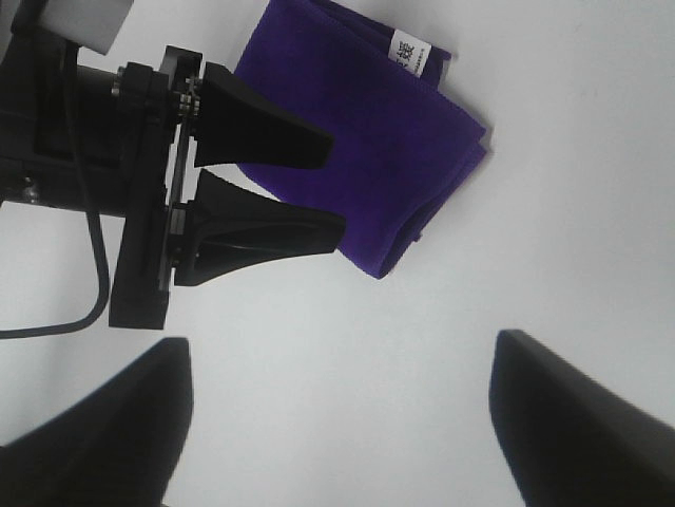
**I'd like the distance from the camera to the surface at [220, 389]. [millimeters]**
I'd estimate 427 mm.

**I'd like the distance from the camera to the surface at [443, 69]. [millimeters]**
I'd estimate 349 mm.

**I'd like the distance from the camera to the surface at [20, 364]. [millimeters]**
I'd estimate 504 mm.

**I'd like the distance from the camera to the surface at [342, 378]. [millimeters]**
I'd estimate 389 mm.

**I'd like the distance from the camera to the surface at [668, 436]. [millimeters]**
I'd estimate 76 mm.

